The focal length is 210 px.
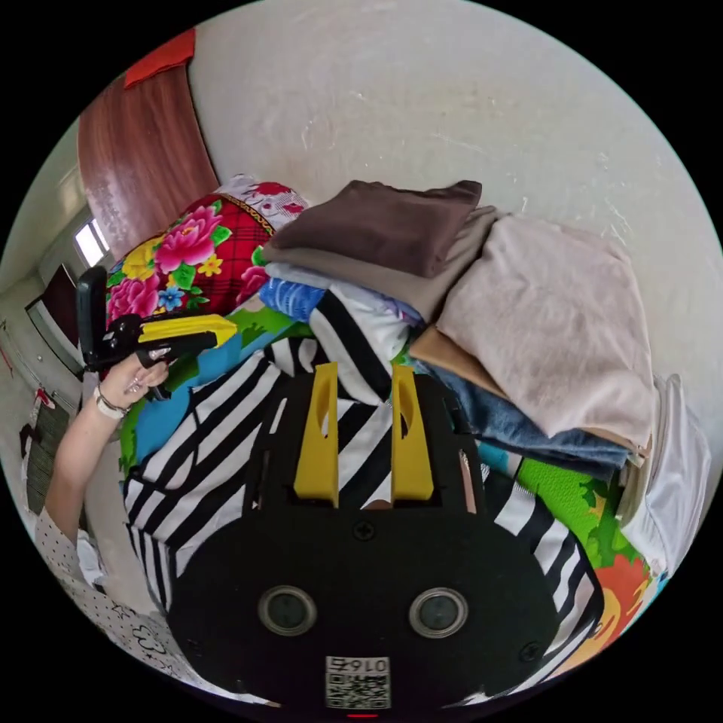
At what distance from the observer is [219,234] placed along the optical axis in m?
0.536

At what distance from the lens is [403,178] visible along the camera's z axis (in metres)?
0.439

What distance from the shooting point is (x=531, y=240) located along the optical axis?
275 millimetres

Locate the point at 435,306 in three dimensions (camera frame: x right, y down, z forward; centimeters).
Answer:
(10.8, -9.6, 30.2)

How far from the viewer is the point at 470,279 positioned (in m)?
0.277

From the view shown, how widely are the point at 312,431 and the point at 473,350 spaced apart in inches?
8.63

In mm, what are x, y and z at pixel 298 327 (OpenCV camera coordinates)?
(-165, -106, 513)

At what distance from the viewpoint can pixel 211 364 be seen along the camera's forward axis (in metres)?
0.484

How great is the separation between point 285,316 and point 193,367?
30.6cm

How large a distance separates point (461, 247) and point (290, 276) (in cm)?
37.9

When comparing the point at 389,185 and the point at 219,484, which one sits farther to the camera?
the point at 389,185

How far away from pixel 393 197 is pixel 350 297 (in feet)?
0.917

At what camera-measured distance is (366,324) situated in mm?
372

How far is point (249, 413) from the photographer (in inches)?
14.52

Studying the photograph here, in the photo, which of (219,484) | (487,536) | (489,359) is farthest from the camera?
(219,484)

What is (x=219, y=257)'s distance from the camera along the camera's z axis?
0.542 metres

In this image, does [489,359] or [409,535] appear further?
[489,359]

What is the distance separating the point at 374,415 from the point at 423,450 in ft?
0.867

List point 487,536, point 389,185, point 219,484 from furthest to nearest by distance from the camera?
point 389,185, point 219,484, point 487,536

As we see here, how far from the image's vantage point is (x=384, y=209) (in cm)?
36.3

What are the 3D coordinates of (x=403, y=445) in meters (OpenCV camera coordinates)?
(0.014, 0.027, 0.073)

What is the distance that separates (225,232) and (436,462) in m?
0.844

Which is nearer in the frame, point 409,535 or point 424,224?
point 409,535
